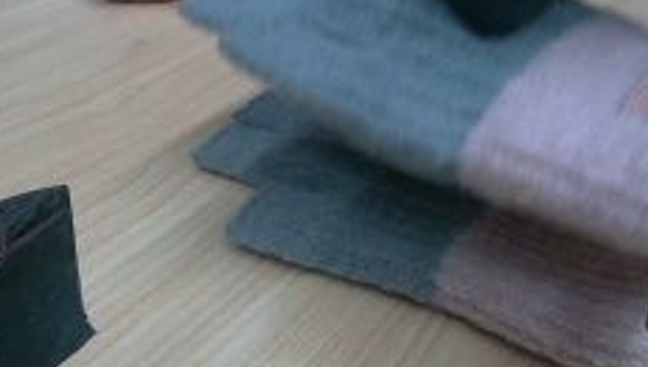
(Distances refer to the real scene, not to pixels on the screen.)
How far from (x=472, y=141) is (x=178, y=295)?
0.300 ft

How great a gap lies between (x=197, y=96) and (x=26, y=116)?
0.240 feet

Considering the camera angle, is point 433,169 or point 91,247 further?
point 91,247

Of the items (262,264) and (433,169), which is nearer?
(433,169)

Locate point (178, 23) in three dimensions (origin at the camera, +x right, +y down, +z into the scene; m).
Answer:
(-0.078, -0.085, 0.325)

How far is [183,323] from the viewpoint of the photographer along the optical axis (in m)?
0.164

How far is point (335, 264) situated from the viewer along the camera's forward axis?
171 mm

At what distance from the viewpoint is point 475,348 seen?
0.504ft

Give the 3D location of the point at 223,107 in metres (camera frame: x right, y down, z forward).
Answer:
(-0.042, -0.031, 0.254)

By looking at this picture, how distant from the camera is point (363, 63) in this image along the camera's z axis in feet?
0.537

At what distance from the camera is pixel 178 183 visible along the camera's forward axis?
213 millimetres

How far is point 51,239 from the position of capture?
8.1cm

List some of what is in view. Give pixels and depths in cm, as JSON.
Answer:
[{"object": "matching glove", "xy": [416, 242], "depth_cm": 17.5}, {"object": "pink cuff", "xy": [624, 113], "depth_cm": 14.4}]

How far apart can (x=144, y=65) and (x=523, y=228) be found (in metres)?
0.195

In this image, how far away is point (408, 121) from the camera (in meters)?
0.151

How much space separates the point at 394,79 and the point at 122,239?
99mm

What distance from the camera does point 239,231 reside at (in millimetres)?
186

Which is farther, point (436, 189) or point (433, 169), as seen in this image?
point (436, 189)
